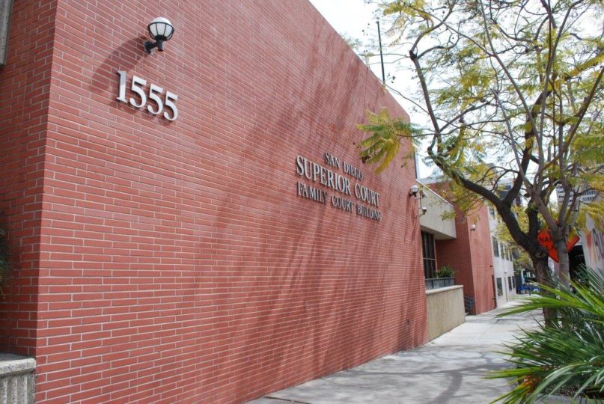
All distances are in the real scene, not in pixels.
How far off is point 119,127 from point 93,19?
120cm

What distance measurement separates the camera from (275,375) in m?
7.52

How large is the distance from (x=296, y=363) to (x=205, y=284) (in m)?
2.82

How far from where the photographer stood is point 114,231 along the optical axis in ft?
16.5

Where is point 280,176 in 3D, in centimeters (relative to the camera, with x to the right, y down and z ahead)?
(-39, -45, 827)

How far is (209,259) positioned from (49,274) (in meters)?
2.28

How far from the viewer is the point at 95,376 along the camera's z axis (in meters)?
4.64

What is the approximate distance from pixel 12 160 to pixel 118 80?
1.42m

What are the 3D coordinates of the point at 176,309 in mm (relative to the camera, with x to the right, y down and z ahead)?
(-1546, 1321, 5707)

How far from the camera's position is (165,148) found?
19.1 ft

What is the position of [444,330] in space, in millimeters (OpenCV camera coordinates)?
(5607, 5061, 18297)

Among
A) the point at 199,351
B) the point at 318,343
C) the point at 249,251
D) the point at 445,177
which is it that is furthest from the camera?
the point at 445,177

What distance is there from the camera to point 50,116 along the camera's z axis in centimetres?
455

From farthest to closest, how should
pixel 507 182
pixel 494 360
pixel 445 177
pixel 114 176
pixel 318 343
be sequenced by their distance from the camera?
pixel 507 182
pixel 445 177
pixel 494 360
pixel 318 343
pixel 114 176

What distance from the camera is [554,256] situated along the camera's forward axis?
35.6ft

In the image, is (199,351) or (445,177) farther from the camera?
(445,177)

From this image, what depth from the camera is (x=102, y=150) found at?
5.02m

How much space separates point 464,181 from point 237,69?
8020mm

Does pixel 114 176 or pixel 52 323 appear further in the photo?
pixel 114 176

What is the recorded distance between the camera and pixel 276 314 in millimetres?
7719

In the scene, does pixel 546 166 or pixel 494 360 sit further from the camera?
pixel 494 360

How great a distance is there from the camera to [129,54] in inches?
216

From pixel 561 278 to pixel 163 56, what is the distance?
27.1 feet
